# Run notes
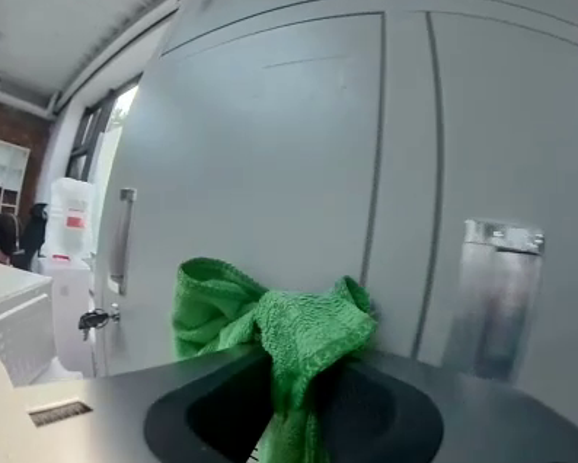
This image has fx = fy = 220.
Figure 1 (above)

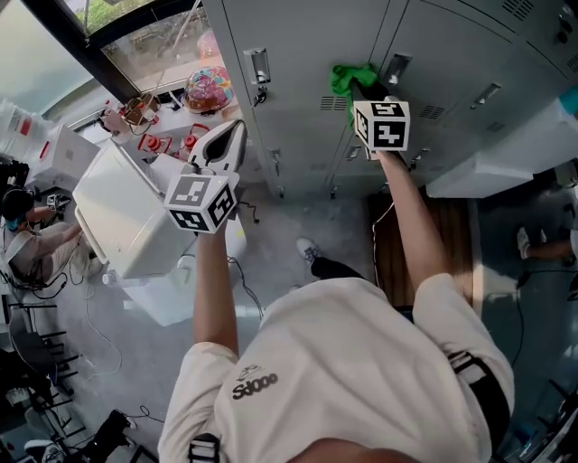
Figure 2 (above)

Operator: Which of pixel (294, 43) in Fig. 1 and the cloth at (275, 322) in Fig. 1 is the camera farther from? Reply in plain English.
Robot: My answer is pixel (294, 43) in Fig. 1.
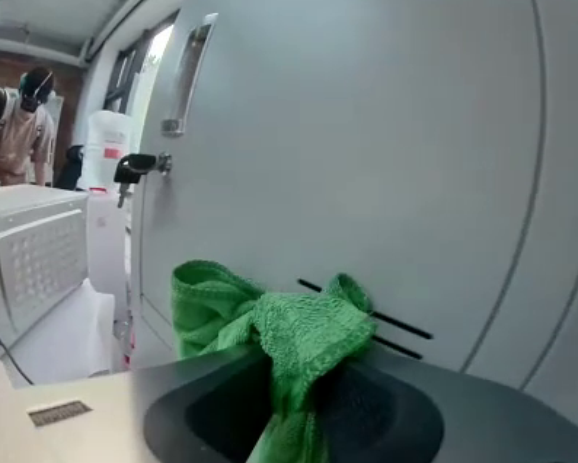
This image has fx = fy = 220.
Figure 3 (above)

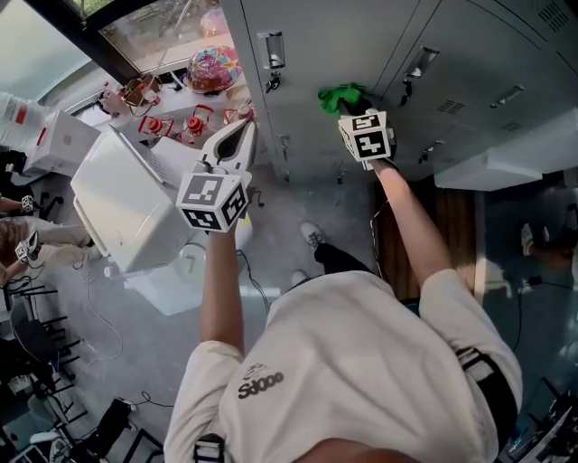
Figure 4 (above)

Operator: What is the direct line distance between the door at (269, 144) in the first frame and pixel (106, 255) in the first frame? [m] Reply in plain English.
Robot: Estimated: 0.223 metres.
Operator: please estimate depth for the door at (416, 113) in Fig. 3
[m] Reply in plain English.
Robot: I'd estimate 0.072 metres.
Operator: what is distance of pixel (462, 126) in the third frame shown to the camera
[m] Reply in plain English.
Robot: That's 0.063 metres.
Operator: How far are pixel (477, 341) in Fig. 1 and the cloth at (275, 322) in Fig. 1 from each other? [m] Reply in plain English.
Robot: Roughly 0.096 metres.
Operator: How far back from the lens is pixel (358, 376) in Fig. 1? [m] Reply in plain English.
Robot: 0.067 metres or so.
